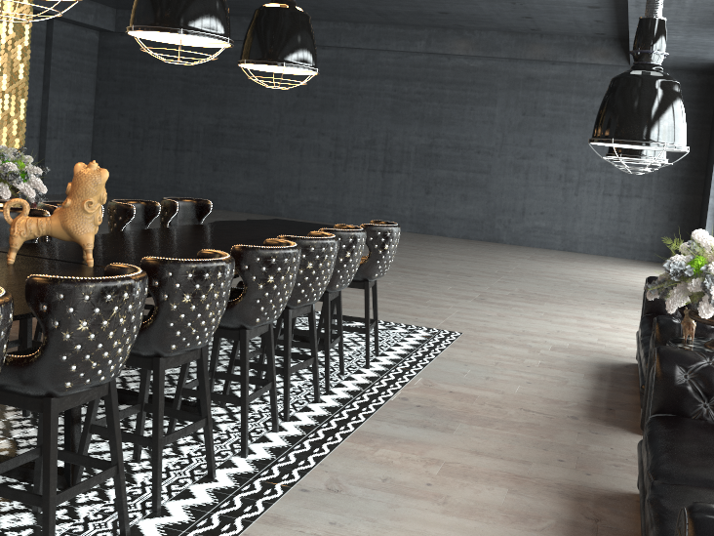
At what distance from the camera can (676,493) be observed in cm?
317

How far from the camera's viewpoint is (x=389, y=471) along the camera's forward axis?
14.8ft

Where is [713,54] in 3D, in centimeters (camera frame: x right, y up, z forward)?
(597, 358, 1407)

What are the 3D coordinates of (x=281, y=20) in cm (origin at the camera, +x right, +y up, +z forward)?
(-55, 179, 622)

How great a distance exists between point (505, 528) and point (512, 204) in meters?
14.3

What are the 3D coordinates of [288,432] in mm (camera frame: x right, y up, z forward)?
(-386, -925, 4974)

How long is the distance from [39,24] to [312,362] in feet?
51.9

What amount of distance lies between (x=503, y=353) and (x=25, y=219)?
4412 mm

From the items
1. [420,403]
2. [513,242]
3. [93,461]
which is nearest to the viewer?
[93,461]

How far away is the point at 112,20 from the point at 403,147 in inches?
293

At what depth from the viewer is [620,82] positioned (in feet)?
10.7

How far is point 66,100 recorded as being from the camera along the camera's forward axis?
19640 millimetres

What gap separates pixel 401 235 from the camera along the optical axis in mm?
17620

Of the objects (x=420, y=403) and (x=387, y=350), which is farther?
(x=387, y=350)

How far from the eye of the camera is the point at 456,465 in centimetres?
468

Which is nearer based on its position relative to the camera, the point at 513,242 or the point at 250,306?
the point at 250,306

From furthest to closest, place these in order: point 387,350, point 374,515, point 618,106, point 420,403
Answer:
1. point 387,350
2. point 420,403
3. point 374,515
4. point 618,106

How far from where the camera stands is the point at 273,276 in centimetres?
443

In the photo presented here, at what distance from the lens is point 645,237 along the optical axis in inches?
671

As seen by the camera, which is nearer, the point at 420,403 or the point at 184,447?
the point at 184,447

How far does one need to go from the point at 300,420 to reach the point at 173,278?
5.93 ft

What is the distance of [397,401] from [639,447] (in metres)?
1.89

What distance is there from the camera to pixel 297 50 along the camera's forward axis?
6.24 metres
